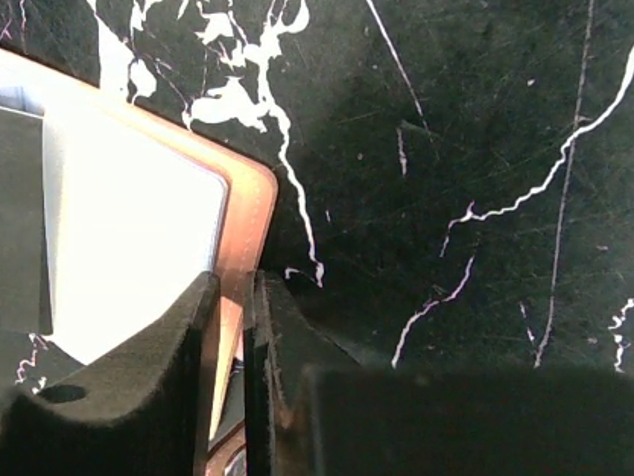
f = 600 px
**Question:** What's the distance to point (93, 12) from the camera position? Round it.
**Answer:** ~13 centimeters

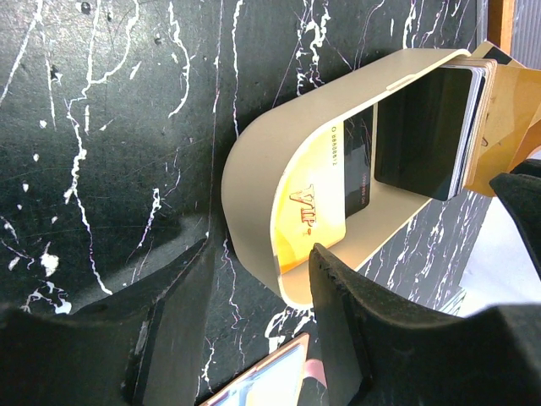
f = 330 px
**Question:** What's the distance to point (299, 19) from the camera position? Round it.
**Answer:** ~16 centimeters

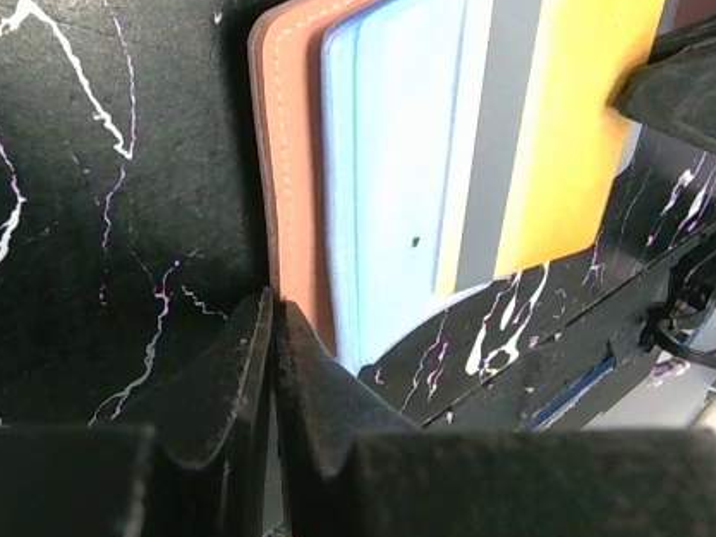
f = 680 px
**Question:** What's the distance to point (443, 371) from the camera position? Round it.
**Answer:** ~24 centimeters

